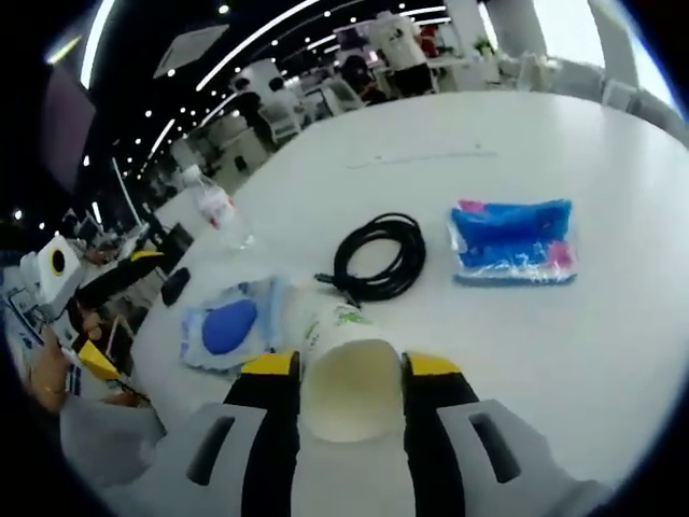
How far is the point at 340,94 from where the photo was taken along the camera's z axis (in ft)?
6.906

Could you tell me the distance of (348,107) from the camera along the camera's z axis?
2246mm

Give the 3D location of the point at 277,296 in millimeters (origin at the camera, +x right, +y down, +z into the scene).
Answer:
(-77, 46, 234)

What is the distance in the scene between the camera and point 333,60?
2441 mm

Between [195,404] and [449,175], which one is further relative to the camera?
[449,175]

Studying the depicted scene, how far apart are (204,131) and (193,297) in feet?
16.603

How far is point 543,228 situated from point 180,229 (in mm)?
2065

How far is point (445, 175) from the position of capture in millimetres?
307

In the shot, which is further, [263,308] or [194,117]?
[194,117]

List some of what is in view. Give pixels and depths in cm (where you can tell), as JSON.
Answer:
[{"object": "round white table", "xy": [603, 355]}, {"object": "coiled black cable", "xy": [381, 256]}, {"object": "upright water bottle", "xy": [220, 208]}, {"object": "blue-filled pouch", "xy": [514, 241], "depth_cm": 17.4}, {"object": "white paper cup", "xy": [345, 372], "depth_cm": 8.9}]

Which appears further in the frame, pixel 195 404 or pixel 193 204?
pixel 193 204

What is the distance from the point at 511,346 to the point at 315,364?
0.148 m

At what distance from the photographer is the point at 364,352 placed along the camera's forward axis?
91 mm

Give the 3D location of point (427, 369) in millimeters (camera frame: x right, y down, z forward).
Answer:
(35, 51, 88)

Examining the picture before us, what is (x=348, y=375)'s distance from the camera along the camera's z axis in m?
0.090

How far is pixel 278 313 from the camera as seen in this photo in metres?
0.219

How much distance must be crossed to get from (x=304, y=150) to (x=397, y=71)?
2047 millimetres

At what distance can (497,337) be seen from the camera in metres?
0.142
